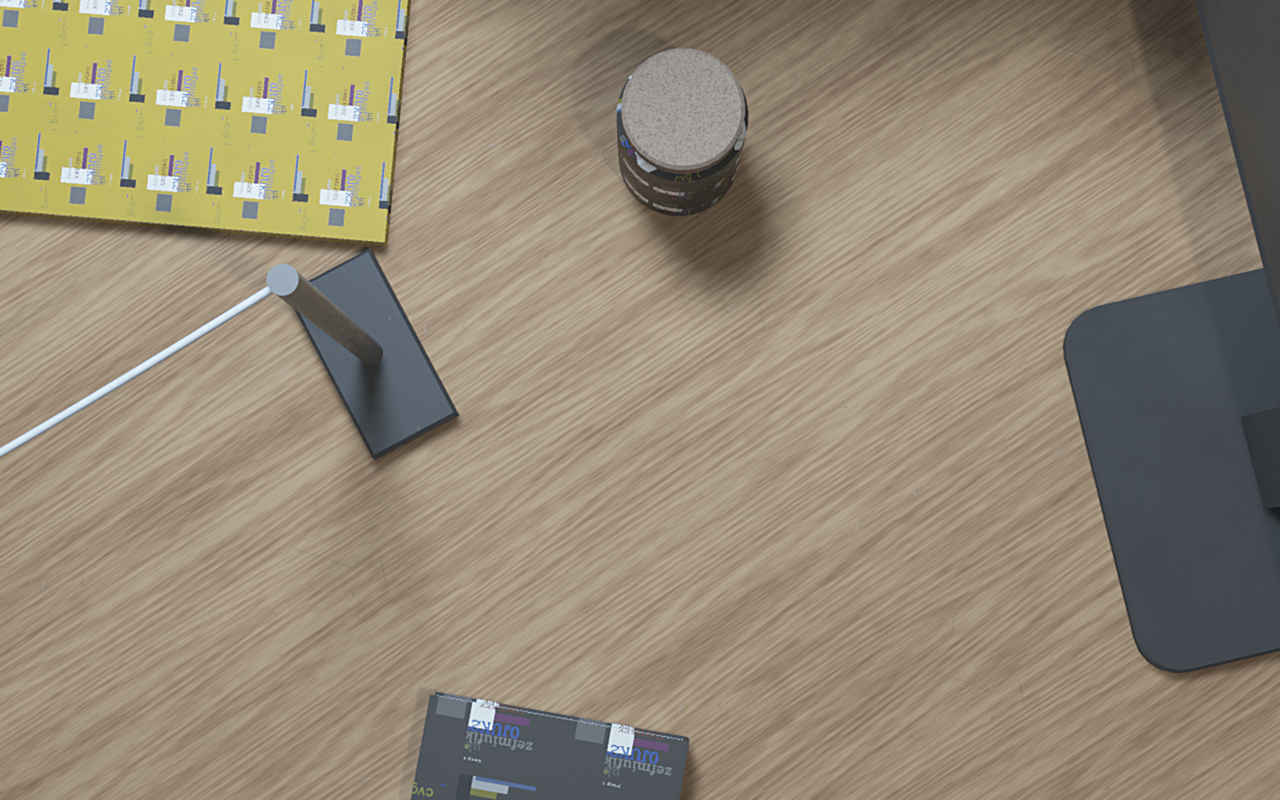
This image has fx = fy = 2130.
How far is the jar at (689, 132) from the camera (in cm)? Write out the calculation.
Actual span ≈ 6.9 cm
Edges: (617, 132), (746, 132)
Span in the image = 746 − 617 = 129 px
Depth = focal length × actual span ÷ span in the image = 2130 × 6.9 ÷ 129 = 113.9 cm
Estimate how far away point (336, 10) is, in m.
1.259
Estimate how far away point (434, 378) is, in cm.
124.2
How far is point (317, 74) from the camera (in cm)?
125.6
